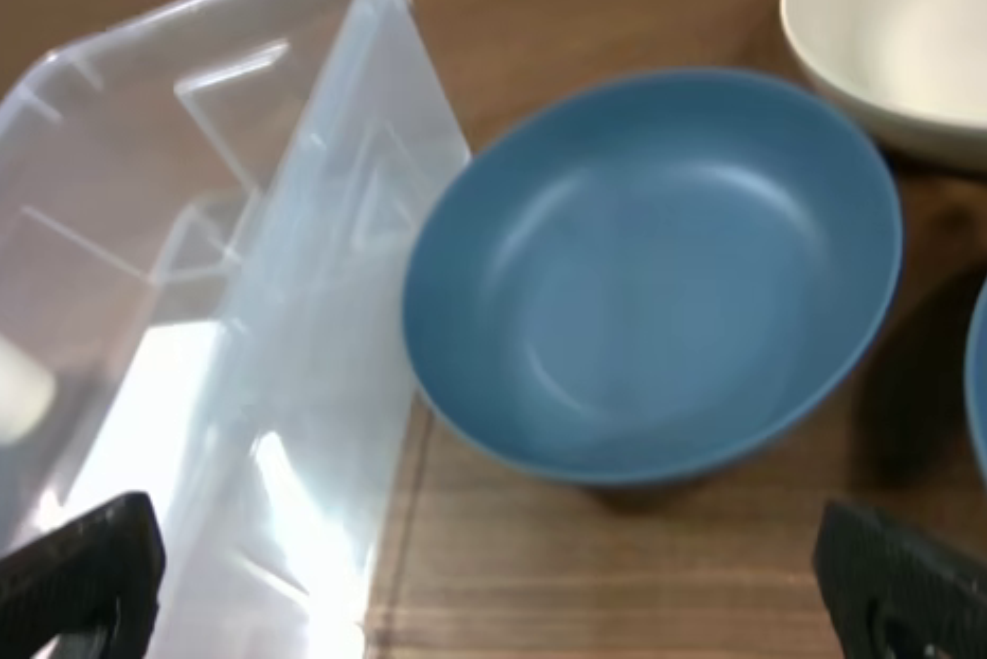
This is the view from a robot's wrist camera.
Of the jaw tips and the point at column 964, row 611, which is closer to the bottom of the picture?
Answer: the point at column 964, row 611
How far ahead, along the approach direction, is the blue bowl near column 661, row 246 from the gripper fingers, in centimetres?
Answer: 23.1 centimetres
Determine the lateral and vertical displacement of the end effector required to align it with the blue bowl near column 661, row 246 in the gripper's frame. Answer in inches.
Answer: 2.8 inches to the right / 2.1 inches down
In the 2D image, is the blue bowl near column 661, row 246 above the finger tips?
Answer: yes
